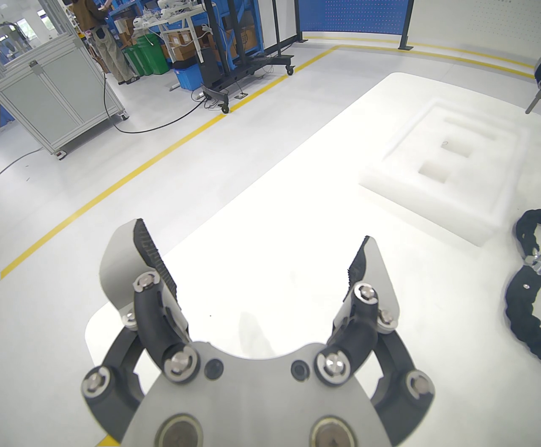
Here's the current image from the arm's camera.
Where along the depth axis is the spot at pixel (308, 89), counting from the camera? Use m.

1.960 metres

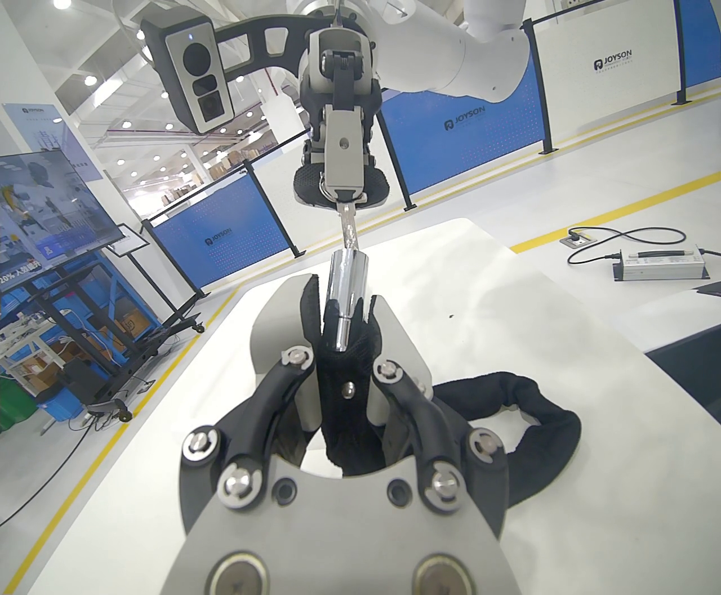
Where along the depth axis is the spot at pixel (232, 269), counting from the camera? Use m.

3.492 metres

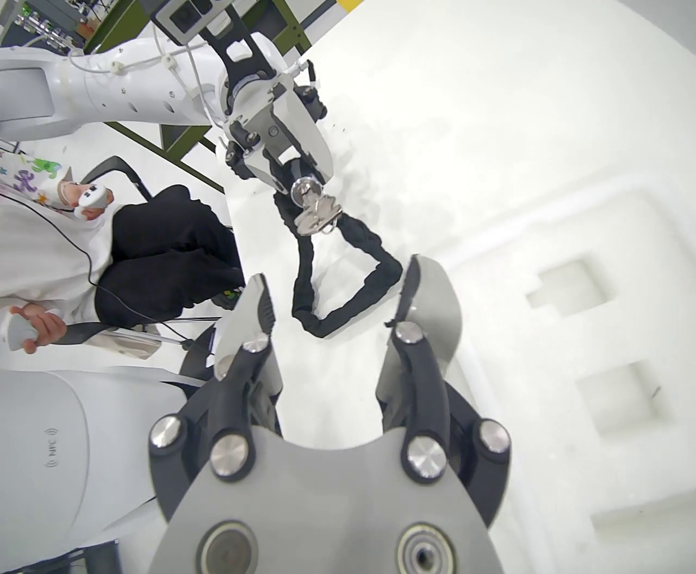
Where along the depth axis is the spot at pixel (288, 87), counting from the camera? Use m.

0.201 metres

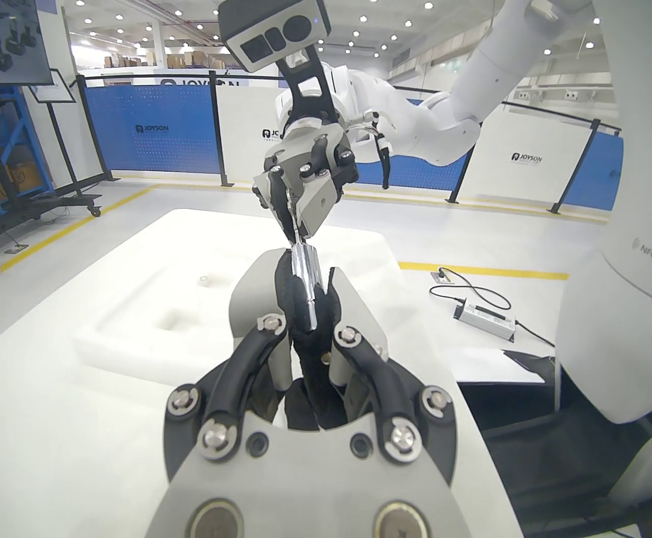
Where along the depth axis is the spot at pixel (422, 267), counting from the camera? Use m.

1.715 metres

